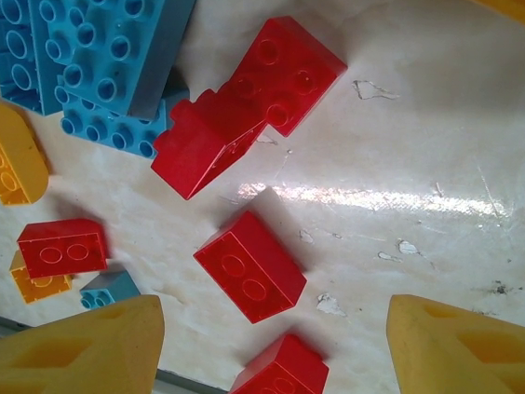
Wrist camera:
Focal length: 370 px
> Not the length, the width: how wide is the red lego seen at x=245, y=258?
4.9 cm
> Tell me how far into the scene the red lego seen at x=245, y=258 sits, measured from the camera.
17.3 cm
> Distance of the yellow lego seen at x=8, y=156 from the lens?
21.3 cm
